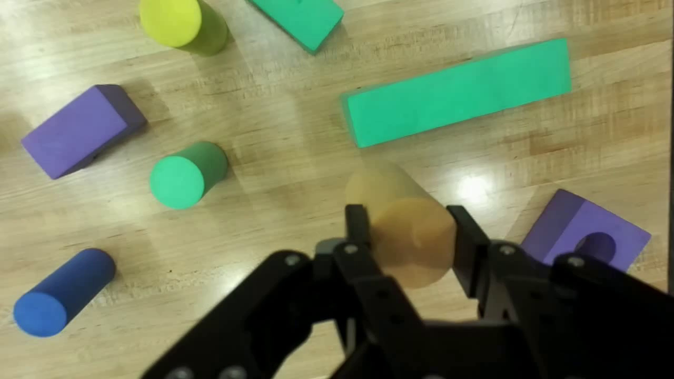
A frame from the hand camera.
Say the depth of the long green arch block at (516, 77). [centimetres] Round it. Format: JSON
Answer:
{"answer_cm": 26}
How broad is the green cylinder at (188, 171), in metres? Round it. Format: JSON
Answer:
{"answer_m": 0.04}
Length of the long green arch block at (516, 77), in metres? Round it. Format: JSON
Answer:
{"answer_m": 0.15}
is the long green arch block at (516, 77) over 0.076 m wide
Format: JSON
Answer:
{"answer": false}
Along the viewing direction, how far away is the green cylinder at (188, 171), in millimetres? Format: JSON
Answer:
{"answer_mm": 269}
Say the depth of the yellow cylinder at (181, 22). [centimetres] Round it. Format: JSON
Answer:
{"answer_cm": 24}
